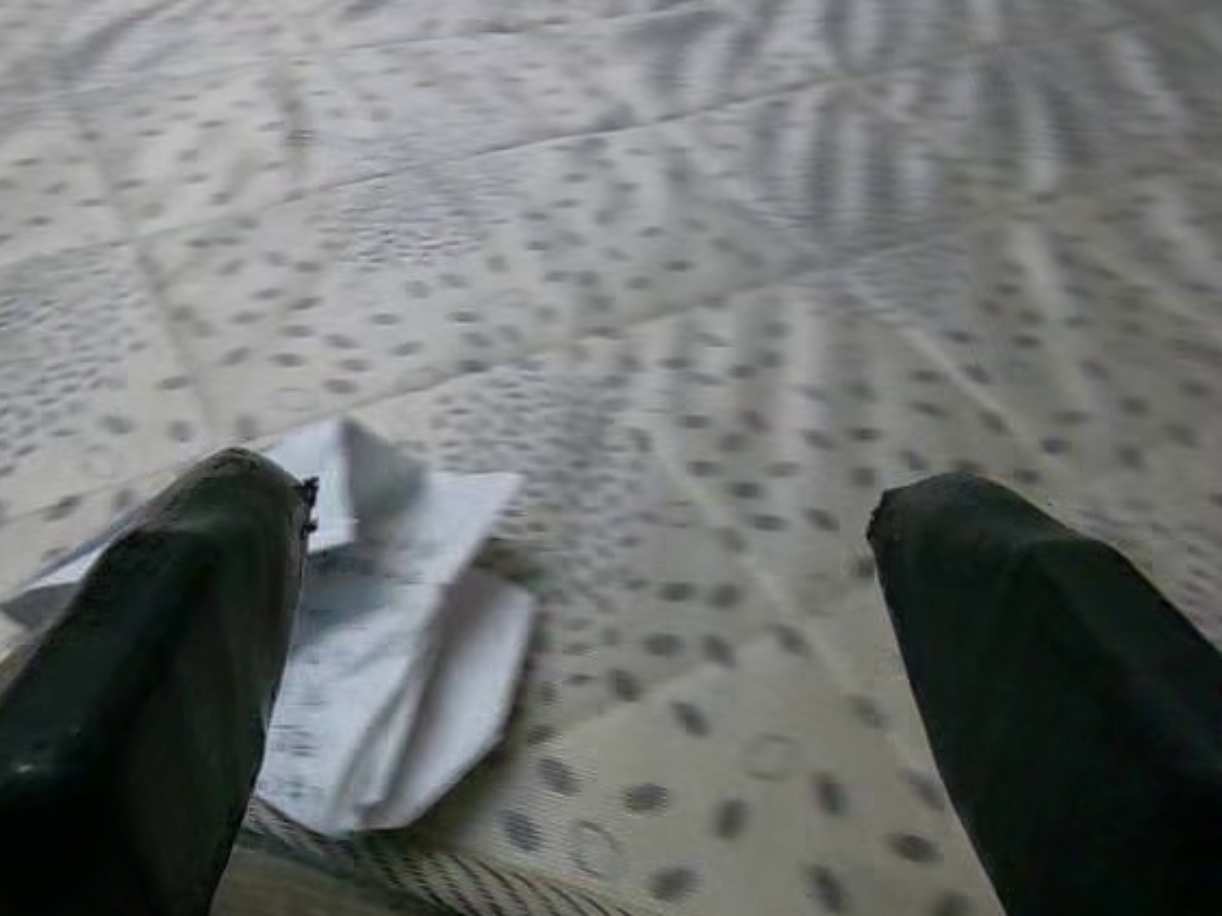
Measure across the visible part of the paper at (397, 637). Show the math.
Real span ~ 7.6 cm
Endpoints: (393, 825), (401, 451)
Span in the image = sqrt((401 - 393)**2 + (825 - 451)**2) = 374 px
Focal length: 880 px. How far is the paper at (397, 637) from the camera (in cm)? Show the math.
Distance = focal length * real span / span in the image = 880 * 7.6 / 374 = 17.9 cm
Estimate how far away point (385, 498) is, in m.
0.18
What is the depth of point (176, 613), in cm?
6.6
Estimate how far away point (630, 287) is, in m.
0.28
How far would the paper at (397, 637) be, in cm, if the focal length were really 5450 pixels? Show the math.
Distance = focal length * real span / span in the image = 5450 * 7.6 / 374 = 110.7 cm
